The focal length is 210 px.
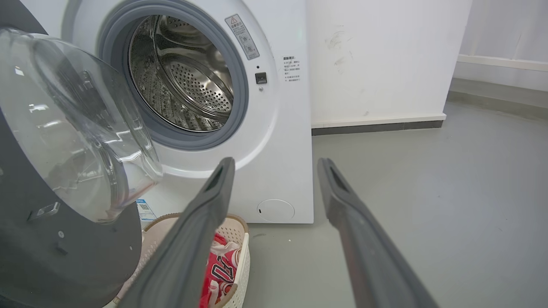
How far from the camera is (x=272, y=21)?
1.191 ft

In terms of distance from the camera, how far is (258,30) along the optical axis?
385 millimetres

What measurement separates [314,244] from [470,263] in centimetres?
40.6

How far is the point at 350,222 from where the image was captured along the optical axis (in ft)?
0.246

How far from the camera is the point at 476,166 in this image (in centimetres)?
80.0

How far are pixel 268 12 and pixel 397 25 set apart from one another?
77.7 centimetres

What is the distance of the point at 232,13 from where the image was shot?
37.9cm

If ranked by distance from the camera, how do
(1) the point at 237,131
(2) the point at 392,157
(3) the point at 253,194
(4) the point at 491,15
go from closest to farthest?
(1) the point at 237,131 → (3) the point at 253,194 → (2) the point at 392,157 → (4) the point at 491,15

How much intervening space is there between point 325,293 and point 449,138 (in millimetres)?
939

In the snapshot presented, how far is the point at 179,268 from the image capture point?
0.061 m

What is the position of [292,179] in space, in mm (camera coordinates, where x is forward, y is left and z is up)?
(563, -54, -74)

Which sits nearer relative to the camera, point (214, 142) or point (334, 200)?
point (334, 200)

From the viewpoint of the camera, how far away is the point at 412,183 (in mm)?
779

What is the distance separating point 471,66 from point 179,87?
1742mm

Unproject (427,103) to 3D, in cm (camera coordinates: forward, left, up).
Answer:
(100.1, -75.2, 23.3)

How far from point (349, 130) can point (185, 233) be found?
1138mm

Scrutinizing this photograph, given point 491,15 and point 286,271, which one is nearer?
point 286,271

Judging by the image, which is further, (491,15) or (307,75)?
(491,15)

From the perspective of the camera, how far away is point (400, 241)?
0.595 metres

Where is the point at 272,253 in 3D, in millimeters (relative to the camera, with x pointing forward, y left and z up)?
(629, 0, -303)

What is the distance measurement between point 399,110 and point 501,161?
443 millimetres

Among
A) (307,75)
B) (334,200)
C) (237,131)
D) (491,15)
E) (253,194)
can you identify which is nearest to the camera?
(334,200)

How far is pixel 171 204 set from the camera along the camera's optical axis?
0.676 metres
